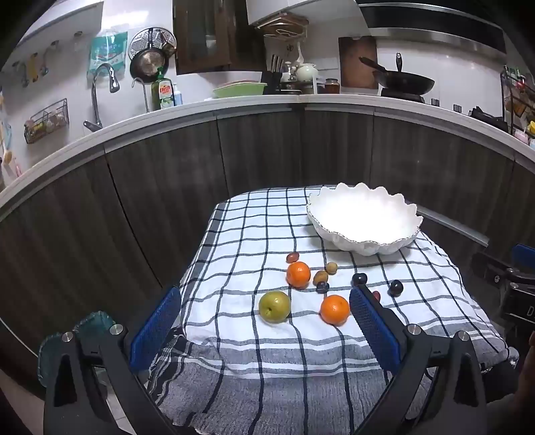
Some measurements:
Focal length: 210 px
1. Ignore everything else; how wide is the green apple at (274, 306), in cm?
4.5cm
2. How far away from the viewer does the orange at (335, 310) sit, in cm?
26.1cm
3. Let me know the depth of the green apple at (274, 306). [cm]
27.4cm
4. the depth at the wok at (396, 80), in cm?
58.1cm
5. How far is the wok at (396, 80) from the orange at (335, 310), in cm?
94.8cm
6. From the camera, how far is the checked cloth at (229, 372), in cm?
22.2cm
